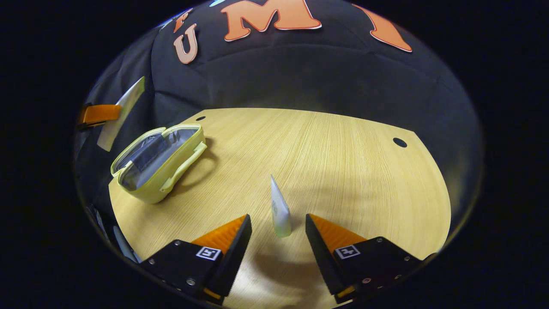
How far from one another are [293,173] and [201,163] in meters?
0.242

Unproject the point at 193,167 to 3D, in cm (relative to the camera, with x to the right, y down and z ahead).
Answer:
(-22.0, 2.4, 32.2)

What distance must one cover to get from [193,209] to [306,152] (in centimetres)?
28.4

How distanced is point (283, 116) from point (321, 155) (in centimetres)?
26.5

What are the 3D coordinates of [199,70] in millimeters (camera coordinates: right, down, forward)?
(-397, -522, 482)

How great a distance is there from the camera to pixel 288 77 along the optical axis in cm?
41.5

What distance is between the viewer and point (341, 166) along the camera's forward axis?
0.270m

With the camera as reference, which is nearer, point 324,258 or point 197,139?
point 324,258

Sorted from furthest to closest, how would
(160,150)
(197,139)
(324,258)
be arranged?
(160,150) → (197,139) → (324,258)

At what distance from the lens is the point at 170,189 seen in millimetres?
228

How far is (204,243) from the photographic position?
7.9cm

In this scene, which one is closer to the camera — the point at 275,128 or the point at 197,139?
the point at 197,139

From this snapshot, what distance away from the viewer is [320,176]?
0.850ft

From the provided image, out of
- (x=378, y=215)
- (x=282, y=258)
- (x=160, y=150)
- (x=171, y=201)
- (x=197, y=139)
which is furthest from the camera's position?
(x=160, y=150)

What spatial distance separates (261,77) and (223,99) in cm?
27.0

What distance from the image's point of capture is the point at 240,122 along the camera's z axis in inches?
19.67

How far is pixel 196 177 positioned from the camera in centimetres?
29.4

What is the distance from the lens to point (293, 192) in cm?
23.7

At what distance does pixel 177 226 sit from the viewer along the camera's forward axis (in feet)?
0.616

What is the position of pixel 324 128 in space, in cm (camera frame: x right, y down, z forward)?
(14.7, -10.6, 39.5)

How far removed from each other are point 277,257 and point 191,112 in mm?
967

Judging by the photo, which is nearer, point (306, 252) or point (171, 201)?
point (306, 252)

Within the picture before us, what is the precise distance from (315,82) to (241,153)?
36.8 centimetres
